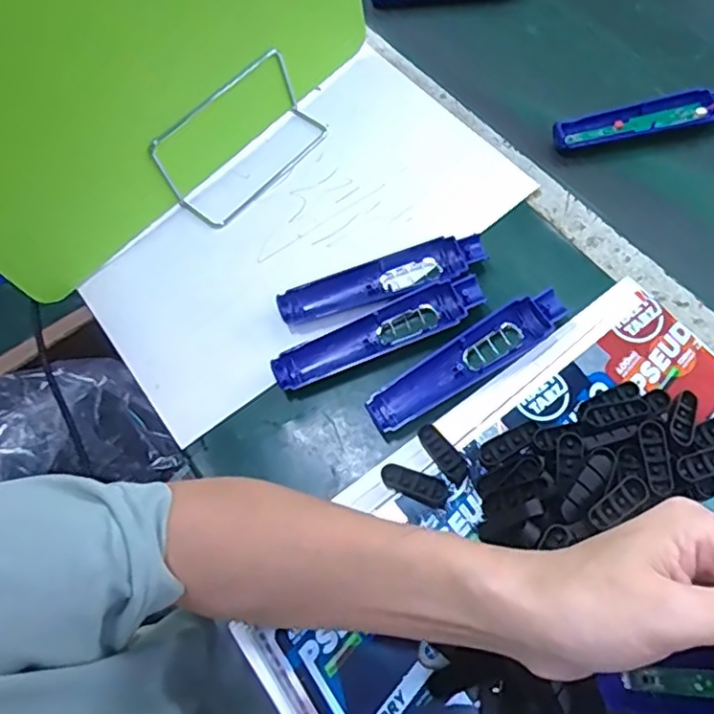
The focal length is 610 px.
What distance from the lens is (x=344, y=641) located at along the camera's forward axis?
0.40 m

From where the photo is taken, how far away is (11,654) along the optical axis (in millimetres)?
287

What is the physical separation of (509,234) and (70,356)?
75.1cm

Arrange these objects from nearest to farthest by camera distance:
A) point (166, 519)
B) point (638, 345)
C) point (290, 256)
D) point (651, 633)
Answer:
1. point (651, 633)
2. point (166, 519)
3. point (638, 345)
4. point (290, 256)

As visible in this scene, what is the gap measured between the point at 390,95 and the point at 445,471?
38.6 cm

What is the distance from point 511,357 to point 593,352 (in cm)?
6.2

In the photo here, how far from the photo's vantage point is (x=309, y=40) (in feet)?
1.95

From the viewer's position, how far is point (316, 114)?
0.60 meters

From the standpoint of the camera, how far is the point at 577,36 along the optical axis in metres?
0.62

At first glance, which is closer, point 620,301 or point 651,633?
point 651,633

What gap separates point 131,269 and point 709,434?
1.578 feet

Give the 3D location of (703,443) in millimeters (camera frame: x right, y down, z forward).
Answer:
(239, 59, 400)

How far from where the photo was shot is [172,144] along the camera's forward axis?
0.53 m

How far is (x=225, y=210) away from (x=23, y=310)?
1163 mm

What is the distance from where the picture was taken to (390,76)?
24.20 inches

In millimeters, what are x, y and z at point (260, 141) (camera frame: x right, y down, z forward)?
(-91, -209, 594)

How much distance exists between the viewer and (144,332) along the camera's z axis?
527 millimetres

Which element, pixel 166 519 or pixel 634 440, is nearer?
pixel 166 519

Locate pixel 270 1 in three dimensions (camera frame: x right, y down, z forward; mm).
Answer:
(-72, -304, 517)

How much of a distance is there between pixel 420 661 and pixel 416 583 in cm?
12.4

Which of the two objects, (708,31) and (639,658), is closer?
(639,658)

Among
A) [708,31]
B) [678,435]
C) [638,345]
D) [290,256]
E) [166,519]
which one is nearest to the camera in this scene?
[166,519]

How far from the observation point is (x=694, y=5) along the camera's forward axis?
0.62 meters
